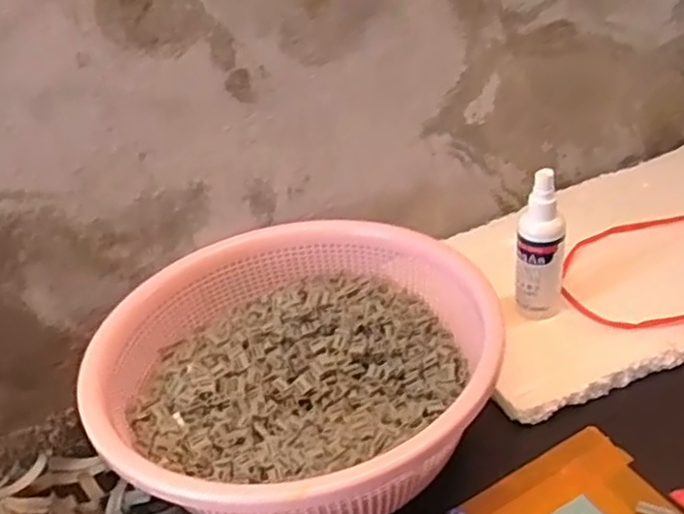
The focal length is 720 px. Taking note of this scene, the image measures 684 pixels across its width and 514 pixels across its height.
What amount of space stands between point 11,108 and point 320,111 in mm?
220

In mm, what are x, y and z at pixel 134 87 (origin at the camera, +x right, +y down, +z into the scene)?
(-140, -115, 523)

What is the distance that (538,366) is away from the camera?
0.549 meters

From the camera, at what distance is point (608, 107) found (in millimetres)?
712

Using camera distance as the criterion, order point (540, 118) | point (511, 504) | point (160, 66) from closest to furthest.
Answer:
1. point (511, 504)
2. point (160, 66)
3. point (540, 118)

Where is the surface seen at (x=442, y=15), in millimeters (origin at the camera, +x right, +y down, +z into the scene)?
(83, -196, 599)

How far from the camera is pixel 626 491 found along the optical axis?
1.511 ft

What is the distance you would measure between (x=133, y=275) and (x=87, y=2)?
0.201 metres

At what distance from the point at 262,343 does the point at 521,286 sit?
21.2 centimetres

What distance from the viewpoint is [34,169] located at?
20.53 inches

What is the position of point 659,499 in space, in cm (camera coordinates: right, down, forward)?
(21.0, 16.0, 44.9)

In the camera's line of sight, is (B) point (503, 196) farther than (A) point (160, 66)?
Yes

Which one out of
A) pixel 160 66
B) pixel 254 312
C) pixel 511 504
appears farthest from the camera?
pixel 254 312

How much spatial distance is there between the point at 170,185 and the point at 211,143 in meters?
0.044

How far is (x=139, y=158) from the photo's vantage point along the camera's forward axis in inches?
21.57

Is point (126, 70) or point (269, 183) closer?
point (126, 70)

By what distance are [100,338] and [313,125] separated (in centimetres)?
23.4

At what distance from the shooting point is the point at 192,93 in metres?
0.542

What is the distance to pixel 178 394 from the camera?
507mm

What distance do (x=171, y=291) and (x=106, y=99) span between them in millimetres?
143

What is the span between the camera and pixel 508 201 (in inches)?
28.34

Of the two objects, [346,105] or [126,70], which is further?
[346,105]

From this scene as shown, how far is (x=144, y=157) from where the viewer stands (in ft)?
1.803
